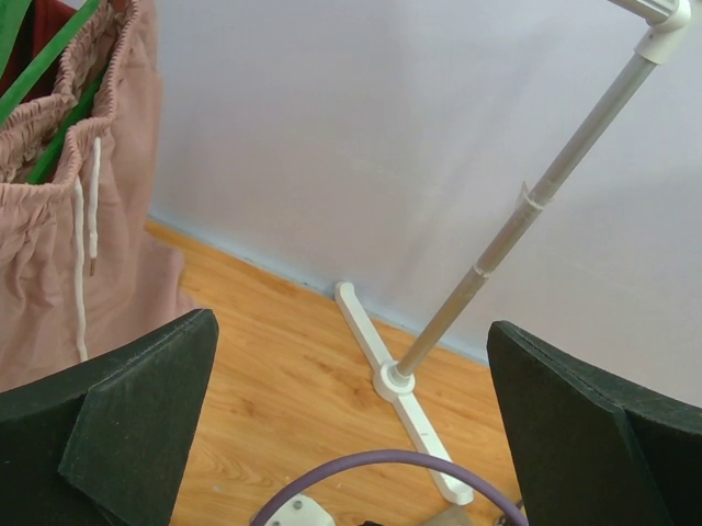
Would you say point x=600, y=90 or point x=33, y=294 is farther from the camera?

Point x=600, y=90

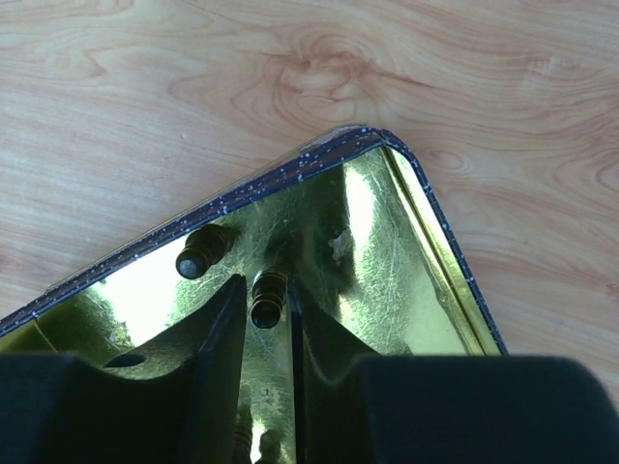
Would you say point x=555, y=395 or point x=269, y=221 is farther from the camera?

Point x=269, y=221

